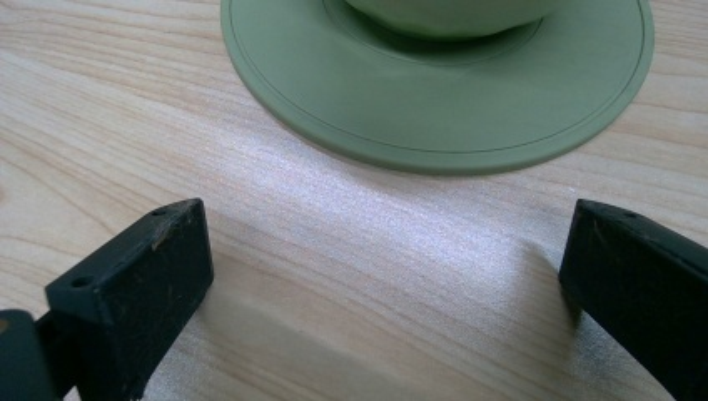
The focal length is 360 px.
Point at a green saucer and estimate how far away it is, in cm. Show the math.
Position in the image: (478, 106)
Endpoints: (249, 86), (638, 86)
Size in pixels = 638 − 249 = 389 px
Actual size ≈ 12.9 cm
Depth = focal length × actual size ÷ size in pixels = 360 × 12.9 ÷ 389 = 11.9 cm
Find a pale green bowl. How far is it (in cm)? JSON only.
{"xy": [448, 20], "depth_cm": 10.1}
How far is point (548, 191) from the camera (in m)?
0.106
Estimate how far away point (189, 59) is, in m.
0.130
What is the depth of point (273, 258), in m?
0.098
